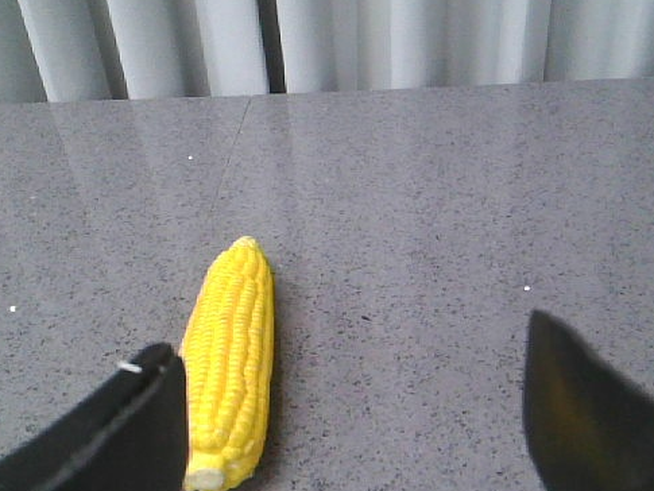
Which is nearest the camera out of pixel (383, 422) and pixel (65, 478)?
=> pixel (65, 478)
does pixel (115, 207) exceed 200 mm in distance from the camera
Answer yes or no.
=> Yes
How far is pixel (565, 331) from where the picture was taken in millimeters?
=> 113
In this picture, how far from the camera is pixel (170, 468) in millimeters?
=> 108
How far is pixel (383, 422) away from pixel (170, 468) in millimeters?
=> 255
